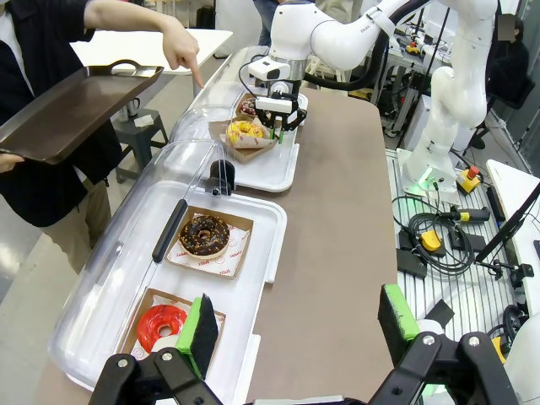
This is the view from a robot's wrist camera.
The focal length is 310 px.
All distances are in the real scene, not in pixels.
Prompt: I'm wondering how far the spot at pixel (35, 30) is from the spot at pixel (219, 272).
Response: They're about 25.5 inches apart.

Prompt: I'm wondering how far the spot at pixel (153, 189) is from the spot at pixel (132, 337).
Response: They're about 12.9 inches apart.

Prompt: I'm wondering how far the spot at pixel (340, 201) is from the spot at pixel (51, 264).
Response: They're about 64.0 inches apart.

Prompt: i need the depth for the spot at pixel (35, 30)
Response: It's 16.9 inches away.

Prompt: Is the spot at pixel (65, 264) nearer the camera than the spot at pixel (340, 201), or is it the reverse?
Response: The spot at pixel (340, 201), by the look of it.

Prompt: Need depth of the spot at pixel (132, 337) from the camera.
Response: Close to 16.7 inches.

